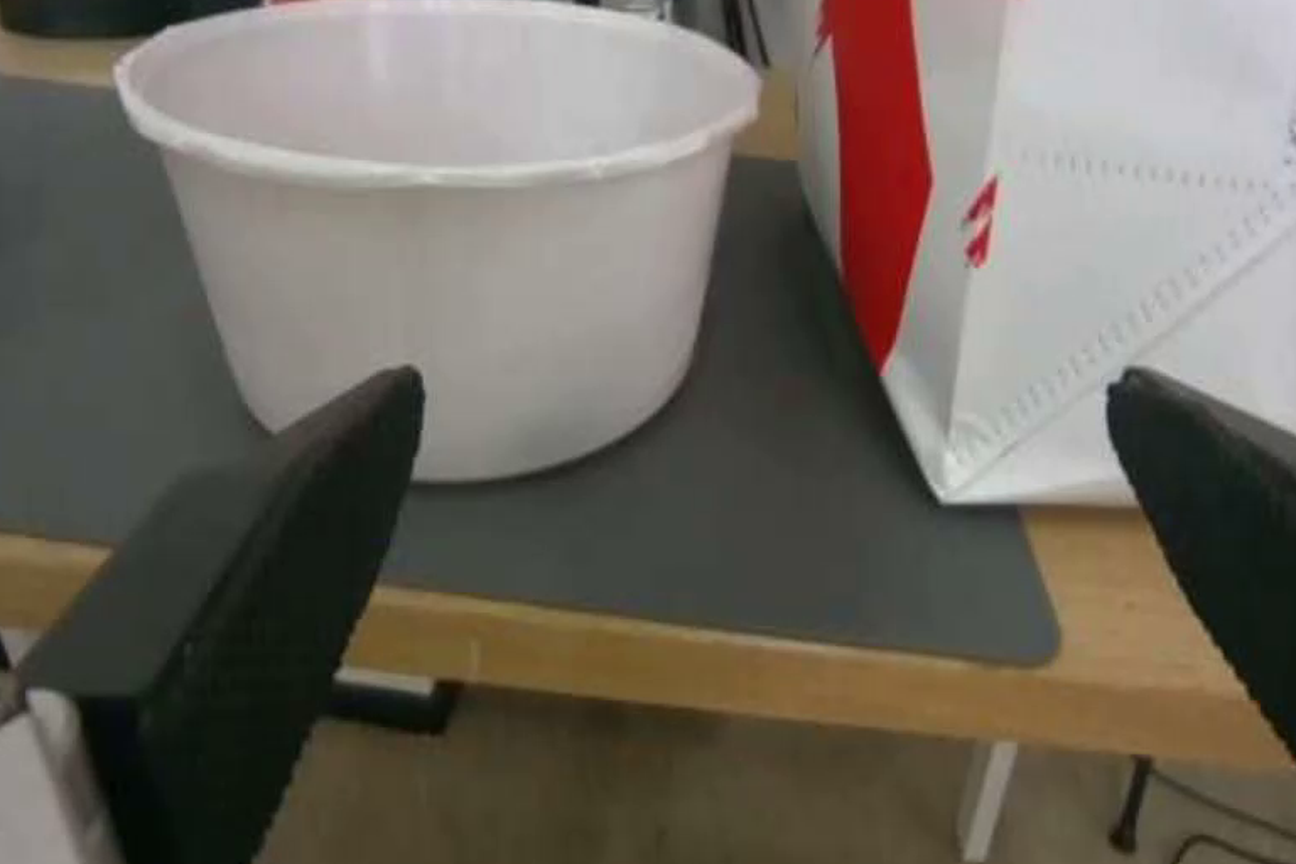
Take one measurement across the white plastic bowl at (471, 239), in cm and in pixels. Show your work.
Physical size: about 17.0 cm
Edges: (188, 239), (714, 239)
Apparent size = 714 - 188 = 526 px
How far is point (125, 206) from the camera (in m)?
0.453
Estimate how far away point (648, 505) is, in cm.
27.4
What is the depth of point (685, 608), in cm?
23.6
